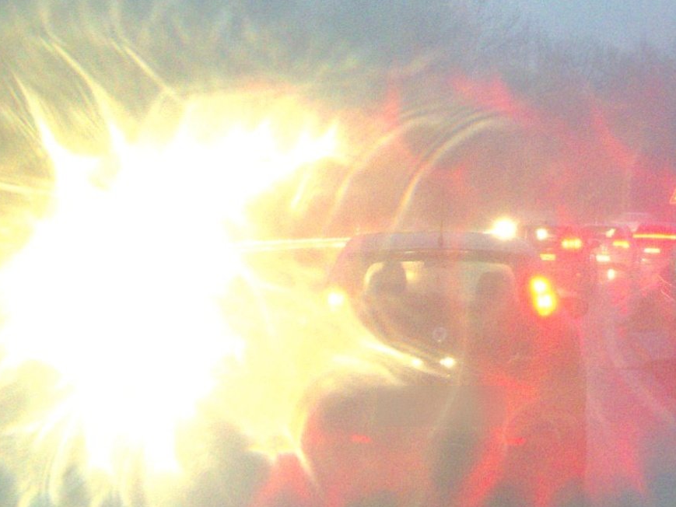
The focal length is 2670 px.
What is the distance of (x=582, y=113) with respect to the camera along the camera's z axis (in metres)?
60.5

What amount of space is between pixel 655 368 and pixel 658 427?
30 centimetres

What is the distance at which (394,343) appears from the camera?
13.7 m

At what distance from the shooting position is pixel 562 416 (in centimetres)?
1368

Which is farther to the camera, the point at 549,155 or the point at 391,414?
the point at 549,155

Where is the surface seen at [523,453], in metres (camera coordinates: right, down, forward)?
(0.95, 1.02, 13.67)

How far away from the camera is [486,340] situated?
1368 centimetres

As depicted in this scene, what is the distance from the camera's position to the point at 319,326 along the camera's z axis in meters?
13.7

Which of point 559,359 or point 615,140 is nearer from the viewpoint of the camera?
point 559,359

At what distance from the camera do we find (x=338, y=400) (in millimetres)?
13683

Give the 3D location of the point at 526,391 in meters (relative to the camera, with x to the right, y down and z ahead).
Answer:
(0.97, 0.70, 13.63)

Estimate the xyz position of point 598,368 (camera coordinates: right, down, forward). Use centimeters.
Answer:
(134, 59, 1367)

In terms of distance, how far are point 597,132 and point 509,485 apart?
4730 cm

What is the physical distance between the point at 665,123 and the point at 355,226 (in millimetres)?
47227

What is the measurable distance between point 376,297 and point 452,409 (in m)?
0.70

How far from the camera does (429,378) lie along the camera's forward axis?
13672mm

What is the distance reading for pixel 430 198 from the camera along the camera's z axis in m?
13.6

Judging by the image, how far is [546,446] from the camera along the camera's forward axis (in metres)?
13.7

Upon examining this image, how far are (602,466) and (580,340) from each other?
25.6 inches

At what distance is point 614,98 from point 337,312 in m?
47.4

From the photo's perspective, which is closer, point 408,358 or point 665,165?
point 408,358
